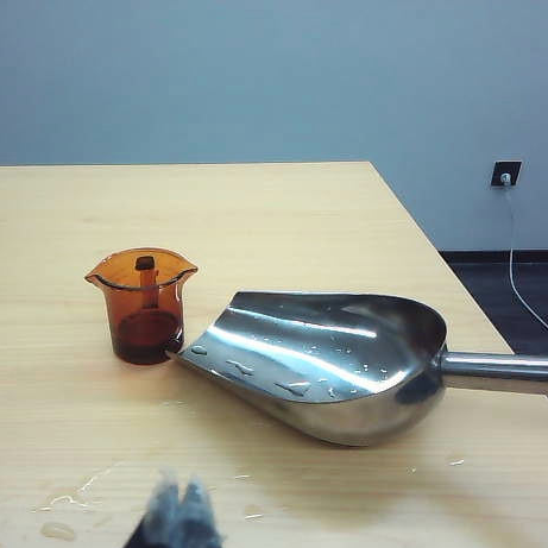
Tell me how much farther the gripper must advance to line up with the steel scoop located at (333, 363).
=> 0.195m
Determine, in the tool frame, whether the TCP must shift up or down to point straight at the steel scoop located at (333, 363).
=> down
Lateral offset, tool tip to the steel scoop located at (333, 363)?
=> 0.066m right
